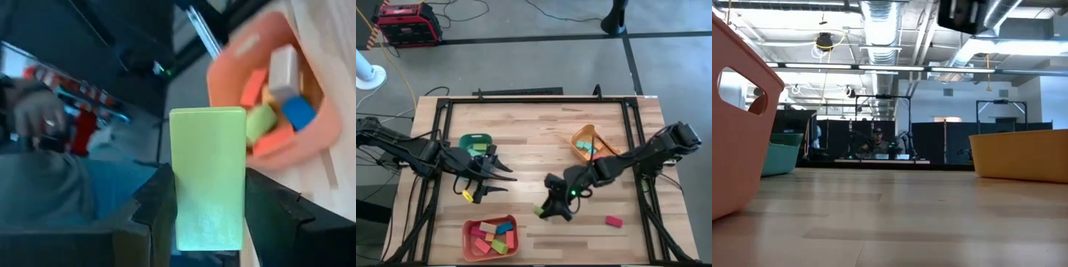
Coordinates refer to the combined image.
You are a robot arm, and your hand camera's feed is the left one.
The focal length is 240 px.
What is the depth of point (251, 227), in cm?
8.9
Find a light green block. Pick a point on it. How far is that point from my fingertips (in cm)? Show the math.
Where the fingertips would meet: pixel (209, 175), depth ≈ 10.9 cm
Light green block: pixel (208, 170), depth ≈ 9.5 cm
Forward = object depth − fingertip depth = 9.5 − 10.9 = -1.4 cm
Right of the fingertips ≈ -0.2 cm
Down from the fingertips ≈ -0.4 cm
Distance = √(forward² + right² + down²) = √((-1.4)² + (-0.2)² + (-0.4)²) = 1.5 cm
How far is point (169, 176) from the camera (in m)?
0.09
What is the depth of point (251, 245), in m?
0.32
